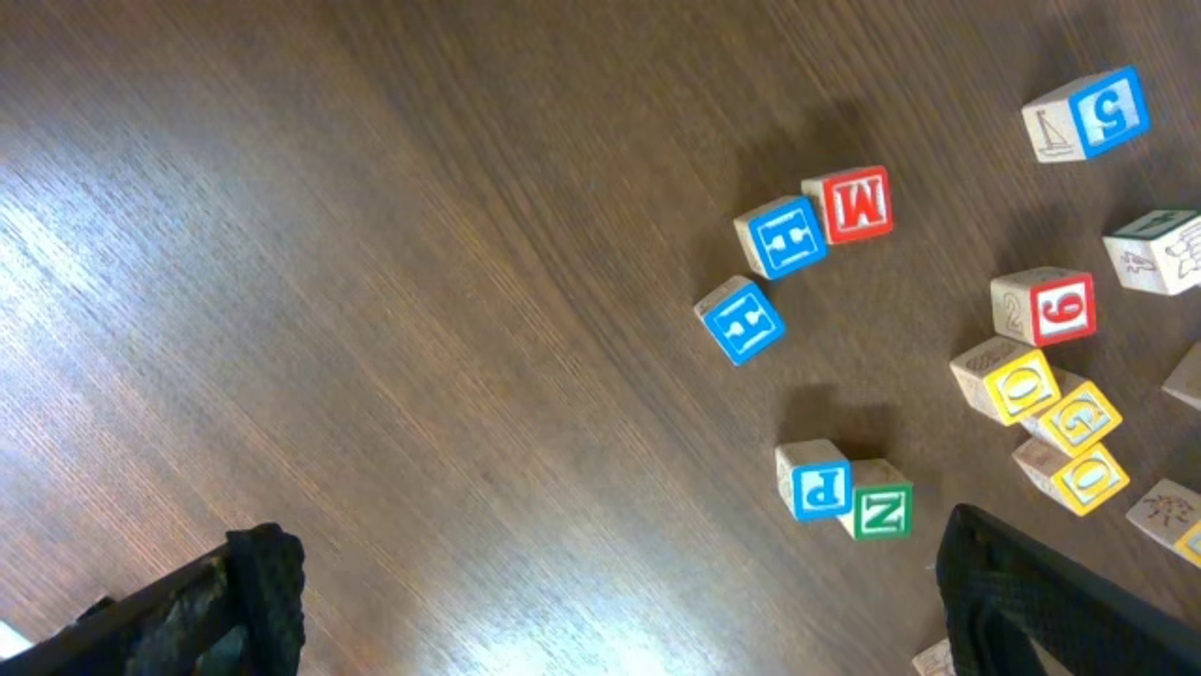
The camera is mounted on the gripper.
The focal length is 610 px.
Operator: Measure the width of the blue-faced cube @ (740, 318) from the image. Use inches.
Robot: 1.1
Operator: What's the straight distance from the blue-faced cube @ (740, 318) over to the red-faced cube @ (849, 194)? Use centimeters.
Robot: 7.4
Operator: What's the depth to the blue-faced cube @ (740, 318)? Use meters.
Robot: 0.290
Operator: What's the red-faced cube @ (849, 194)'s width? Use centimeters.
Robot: 3.3
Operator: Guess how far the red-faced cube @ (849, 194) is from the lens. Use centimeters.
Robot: 27.6
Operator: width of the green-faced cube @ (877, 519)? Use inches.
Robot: 1.2
